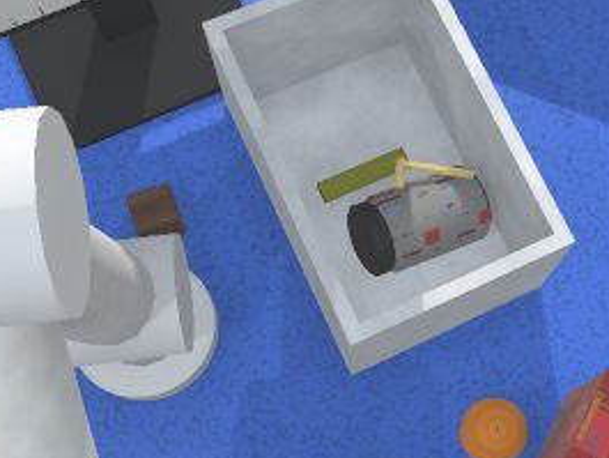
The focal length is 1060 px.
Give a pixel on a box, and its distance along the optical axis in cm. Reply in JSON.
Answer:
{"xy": [587, 438], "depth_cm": 80.4}

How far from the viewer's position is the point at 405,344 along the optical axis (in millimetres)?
956

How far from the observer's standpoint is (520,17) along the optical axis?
108.2cm

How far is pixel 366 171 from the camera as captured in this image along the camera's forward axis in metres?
1.02

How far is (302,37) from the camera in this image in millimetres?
977

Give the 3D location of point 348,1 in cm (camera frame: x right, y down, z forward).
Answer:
(4.0, -20.3, 94.6)

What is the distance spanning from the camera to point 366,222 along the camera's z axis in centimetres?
92.2

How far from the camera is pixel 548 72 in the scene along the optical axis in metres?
1.06

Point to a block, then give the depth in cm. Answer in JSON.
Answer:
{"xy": [155, 212], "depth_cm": 99.9}

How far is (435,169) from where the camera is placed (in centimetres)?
93.9

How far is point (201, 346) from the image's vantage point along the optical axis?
0.97m
